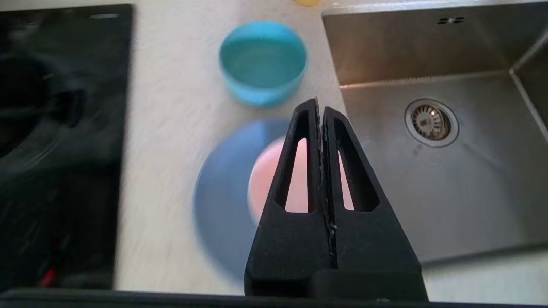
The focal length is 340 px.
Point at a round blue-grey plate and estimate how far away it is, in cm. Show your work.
Location: (221, 195)
Edge pixels: (211, 259), (250, 124)
Span in the image = √((250 − 211)² + (259 − 124)²) = 141 px
Actual span ≈ 15.5 cm
Distance = focal length × actual span ÷ span in the image = 340 × 15.5 ÷ 141 = 37.4 cm
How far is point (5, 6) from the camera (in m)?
0.50
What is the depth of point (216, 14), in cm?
52.1
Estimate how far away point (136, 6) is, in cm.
51.4
